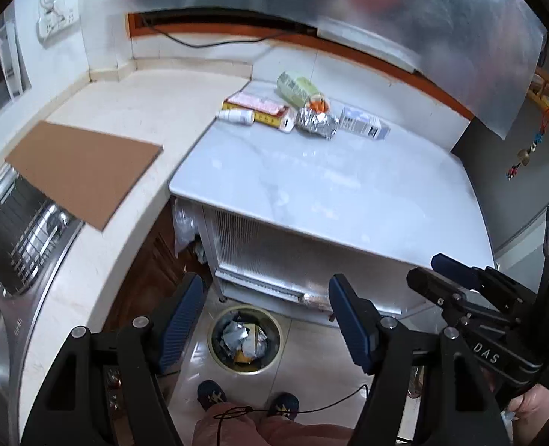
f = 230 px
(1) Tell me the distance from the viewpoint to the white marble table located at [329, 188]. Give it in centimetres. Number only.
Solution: 35.4
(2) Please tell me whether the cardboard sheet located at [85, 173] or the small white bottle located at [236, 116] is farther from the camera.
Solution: small white bottle
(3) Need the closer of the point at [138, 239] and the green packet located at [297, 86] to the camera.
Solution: point at [138, 239]
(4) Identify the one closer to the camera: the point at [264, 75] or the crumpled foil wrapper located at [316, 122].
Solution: crumpled foil wrapper located at [316, 122]
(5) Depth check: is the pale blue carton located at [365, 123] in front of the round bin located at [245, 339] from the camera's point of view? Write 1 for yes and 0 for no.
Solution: 1
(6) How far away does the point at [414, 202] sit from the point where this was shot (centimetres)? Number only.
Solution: 37.7
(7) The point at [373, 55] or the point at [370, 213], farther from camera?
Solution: point at [373, 55]
